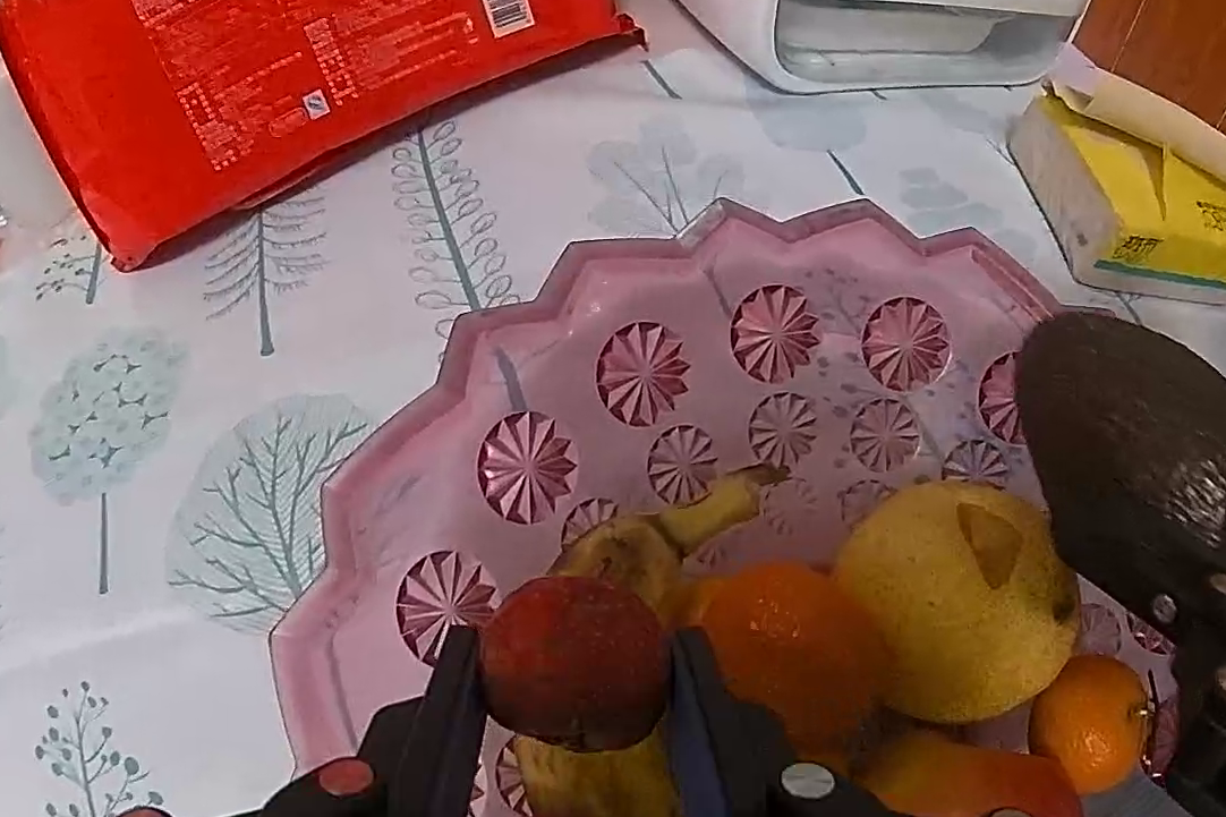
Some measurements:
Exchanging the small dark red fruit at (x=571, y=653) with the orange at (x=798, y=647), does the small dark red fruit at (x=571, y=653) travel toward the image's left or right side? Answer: Right.
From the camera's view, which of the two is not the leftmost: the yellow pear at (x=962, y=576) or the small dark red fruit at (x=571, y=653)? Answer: The yellow pear.
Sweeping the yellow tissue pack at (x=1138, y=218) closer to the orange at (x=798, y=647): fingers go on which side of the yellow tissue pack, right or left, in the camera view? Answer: Right.
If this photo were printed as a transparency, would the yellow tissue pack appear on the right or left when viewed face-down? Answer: Left.
